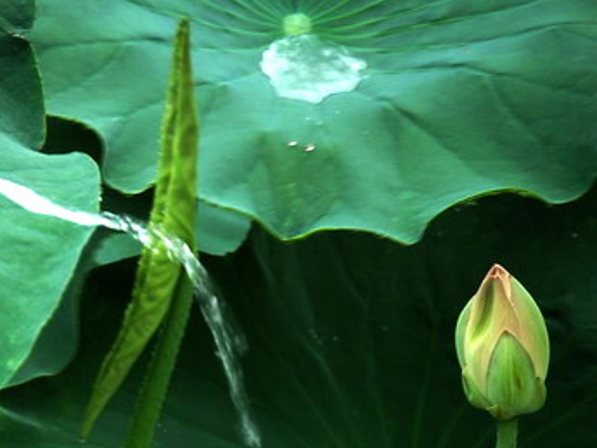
1. Find out if the surface at (393, 21) is farther than 4 feet from the camera
Reply YES or NO.
YES
2. what is distance of the surface at (258, 362) to the camera
(Unit: feet) Roughly is fine.
Its depth is about 5 feet.
3. More than 3 feet between the camera and the young rolled leaf at (165, 224)? Reply YES or NO.
YES
4. For this image, determine the depth of the surface at (438, 35). (Unit: feet) Roughly is fine.
Depth: 5 feet.
5. What's the depth of the surface at (577, 293) in this frame, in feet? Roughly is fine.
It's 5 feet away.
